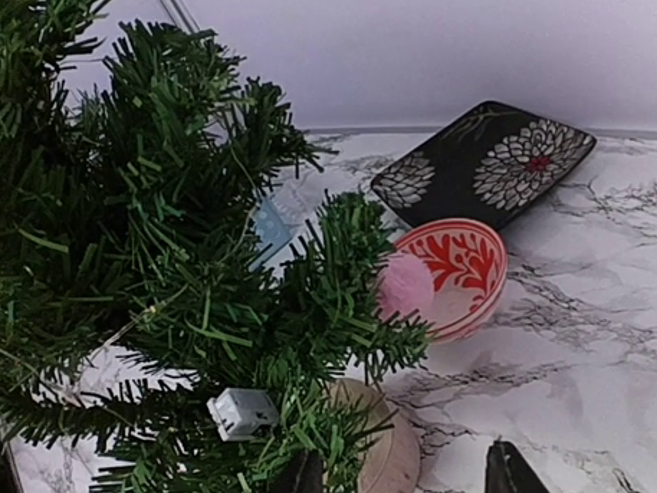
Input: which direction does the tree at (x=102, y=233) need to go to line up with the gripper, right or left as seen in the picture?
Output: Right.
Input: To bring the red-and-white bowl at (x=463, y=252) to the tree at (x=102, y=233), should the robot move it toward the left or the right side of the image?
Output: Left.
Input: Seen in the photo, is the pink pompom at (x=406, y=280) positioned left or right of the tree at (x=102, y=233)?
Output: Right.
Input: hey, quick one: if someone slid the tree at (x=102, y=233) over to the red-and-white bowl at (x=463, y=252), would it be getting closer to the camera or farther from it?
Output: Farther.
